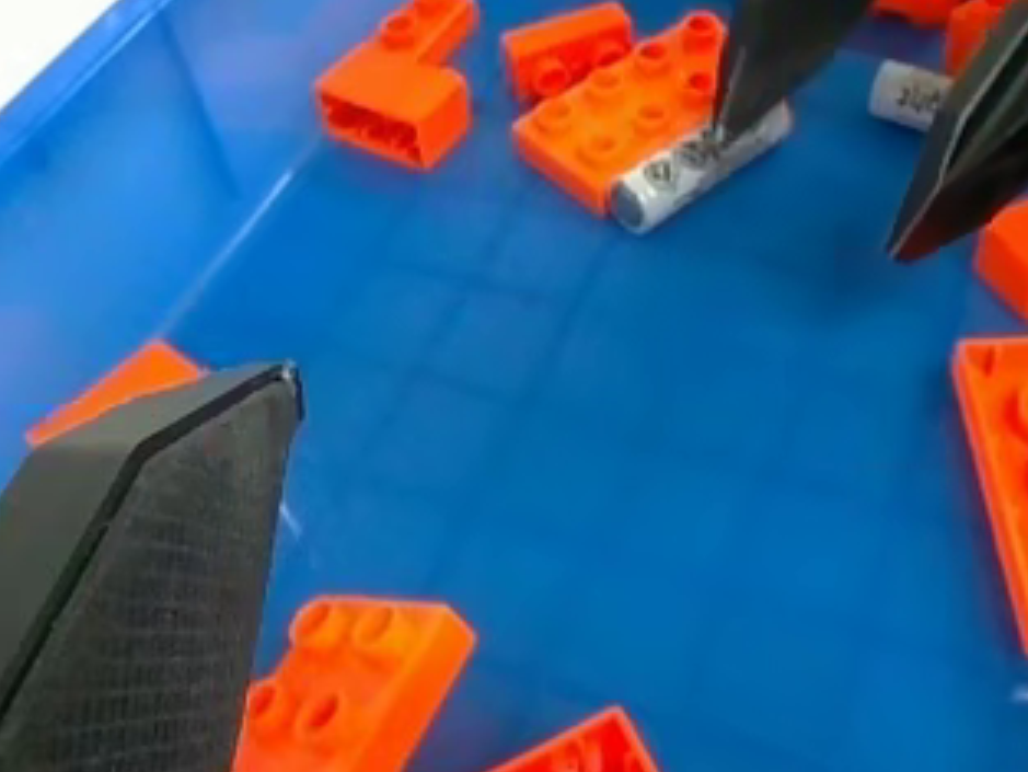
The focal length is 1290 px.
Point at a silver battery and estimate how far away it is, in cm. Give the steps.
Location: (701, 159)
Edges: (613, 216), (790, 109)
Size in the image = sqrt((790 - 613)^2 + (216 - 109)^2) = 207 px
Real size: about 4.7 cm
Depth = focal length * real size / size in the image = 1290 * 4.7 / 207 = 29.3 cm
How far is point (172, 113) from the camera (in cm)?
25.4
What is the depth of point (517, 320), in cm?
26.3
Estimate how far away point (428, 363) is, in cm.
25.6
